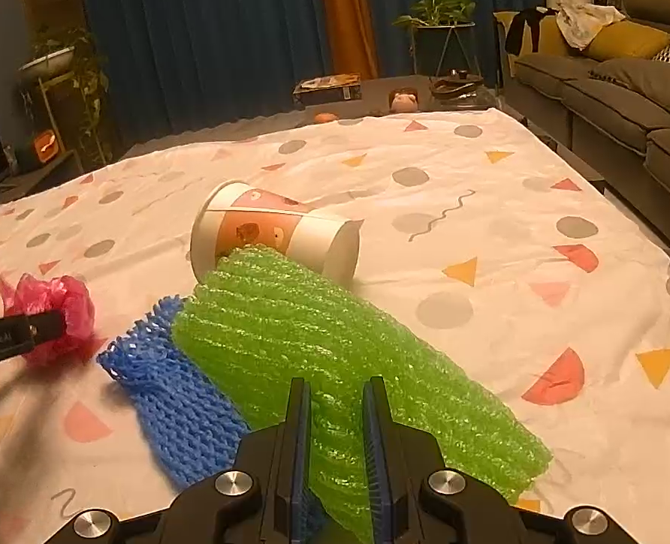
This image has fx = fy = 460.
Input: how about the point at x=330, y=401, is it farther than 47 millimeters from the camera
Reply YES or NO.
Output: YES
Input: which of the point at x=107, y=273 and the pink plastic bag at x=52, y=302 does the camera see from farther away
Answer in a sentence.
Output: The farther one is the point at x=107, y=273.
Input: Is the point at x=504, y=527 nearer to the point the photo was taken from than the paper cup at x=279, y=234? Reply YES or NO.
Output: YES
